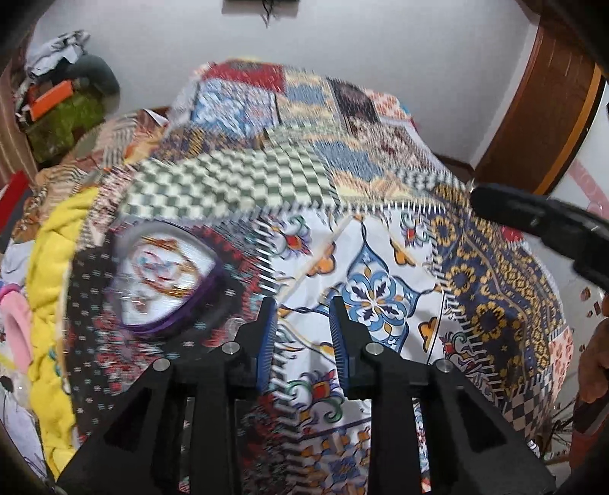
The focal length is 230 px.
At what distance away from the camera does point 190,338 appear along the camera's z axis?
157mm

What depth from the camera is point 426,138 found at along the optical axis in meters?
1.604

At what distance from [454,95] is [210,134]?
6.029ft

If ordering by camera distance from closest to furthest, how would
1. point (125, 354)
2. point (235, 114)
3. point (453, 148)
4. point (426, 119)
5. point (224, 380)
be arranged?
point (224, 380) < point (125, 354) < point (235, 114) < point (426, 119) < point (453, 148)

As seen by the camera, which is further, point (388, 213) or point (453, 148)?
point (453, 148)

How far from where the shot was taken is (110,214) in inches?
8.17

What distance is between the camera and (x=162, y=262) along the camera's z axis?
170 mm

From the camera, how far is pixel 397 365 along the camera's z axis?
0.068 meters

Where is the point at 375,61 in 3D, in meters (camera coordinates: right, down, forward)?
(0.441, -1.152, 1.079)

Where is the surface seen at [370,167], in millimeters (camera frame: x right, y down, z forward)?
(102, -122, 344)

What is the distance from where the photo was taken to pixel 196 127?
15.36 inches

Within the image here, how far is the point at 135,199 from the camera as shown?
20.6cm

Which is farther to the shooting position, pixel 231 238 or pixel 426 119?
pixel 426 119

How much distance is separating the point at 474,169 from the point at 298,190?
2.364 meters

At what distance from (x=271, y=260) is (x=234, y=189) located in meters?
0.091

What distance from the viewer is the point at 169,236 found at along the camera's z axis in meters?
0.182

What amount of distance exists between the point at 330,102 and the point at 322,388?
2.164ft
